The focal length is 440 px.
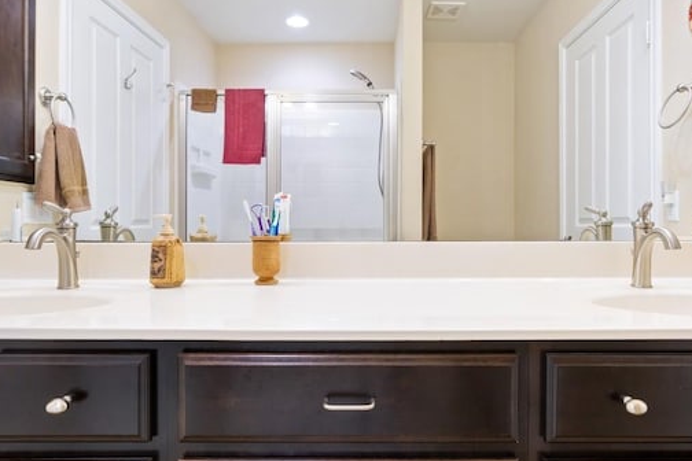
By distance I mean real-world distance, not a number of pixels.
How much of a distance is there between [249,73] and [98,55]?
0.44m

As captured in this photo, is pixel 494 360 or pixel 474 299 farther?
pixel 474 299

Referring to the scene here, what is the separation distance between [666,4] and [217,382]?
153 cm

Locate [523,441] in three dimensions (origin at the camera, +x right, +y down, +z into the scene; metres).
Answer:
(0.28, 0.33, 0.68)

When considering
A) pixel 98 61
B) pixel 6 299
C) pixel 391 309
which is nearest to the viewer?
pixel 391 309

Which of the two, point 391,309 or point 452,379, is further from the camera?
point 391,309

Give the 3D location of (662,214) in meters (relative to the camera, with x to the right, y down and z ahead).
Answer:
(0.92, -0.04, 1.27)

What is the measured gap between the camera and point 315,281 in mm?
1221

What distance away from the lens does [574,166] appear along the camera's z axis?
1287 mm

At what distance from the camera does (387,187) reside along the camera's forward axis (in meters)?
1.26

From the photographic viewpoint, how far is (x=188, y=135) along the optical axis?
125cm

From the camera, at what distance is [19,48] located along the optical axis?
4.16ft

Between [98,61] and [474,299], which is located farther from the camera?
[98,61]

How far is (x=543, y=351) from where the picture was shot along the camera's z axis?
26.9 inches

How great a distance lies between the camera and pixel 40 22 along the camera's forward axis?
50.3 inches

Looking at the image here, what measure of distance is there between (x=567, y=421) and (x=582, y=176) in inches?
33.2

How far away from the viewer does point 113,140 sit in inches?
50.1

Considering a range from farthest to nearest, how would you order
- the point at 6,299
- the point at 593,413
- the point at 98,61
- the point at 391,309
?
1. the point at 98,61
2. the point at 6,299
3. the point at 391,309
4. the point at 593,413

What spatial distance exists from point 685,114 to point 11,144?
6.30ft

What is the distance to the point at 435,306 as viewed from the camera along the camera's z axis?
90cm

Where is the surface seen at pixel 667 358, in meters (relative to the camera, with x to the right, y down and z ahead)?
(0.50, 0.20, 0.67)

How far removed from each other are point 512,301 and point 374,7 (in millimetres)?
888

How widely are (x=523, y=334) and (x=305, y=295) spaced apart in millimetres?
524
